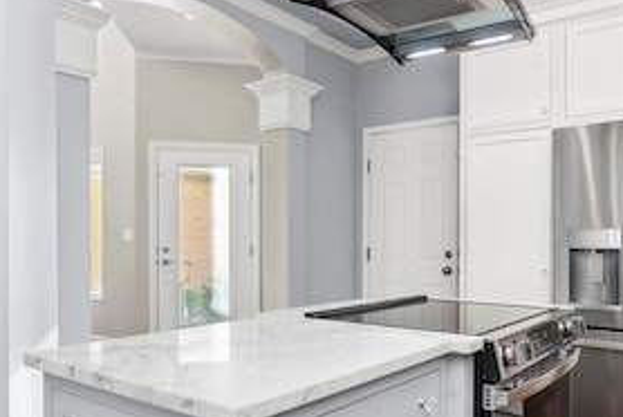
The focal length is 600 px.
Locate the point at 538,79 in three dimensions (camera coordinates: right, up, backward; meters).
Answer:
(1.35, 0.75, -3.47)

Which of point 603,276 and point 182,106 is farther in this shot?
point 182,106

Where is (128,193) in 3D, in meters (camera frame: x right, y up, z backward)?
(-1.90, 0.13, -6.43)

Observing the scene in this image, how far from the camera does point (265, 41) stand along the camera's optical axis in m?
4.26

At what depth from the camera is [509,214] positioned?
11.5 feet

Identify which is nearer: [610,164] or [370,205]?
[610,164]

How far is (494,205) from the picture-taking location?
3.59 metres

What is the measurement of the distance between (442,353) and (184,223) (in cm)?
524

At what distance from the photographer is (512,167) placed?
139 inches

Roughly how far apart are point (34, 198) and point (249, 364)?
154cm

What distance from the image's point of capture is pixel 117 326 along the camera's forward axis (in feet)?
21.2

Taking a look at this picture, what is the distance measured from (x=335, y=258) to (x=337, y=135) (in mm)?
1012

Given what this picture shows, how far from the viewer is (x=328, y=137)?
485cm

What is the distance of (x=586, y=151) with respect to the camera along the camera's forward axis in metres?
3.17

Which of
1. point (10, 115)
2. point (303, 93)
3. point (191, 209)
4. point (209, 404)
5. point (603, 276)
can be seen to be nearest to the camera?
point (209, 404)

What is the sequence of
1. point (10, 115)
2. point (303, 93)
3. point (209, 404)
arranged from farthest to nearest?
point (303, 93)
point (10, 115)
point (209, 404)

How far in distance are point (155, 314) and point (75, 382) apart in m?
5.11

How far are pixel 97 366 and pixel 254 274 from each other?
5102 millimetres

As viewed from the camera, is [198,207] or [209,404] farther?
[198,207]

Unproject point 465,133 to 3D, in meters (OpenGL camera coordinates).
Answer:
(0.98, 0.46, -3.75)

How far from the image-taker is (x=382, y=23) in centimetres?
223

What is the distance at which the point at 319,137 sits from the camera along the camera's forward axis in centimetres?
476

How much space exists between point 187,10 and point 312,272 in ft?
6.75
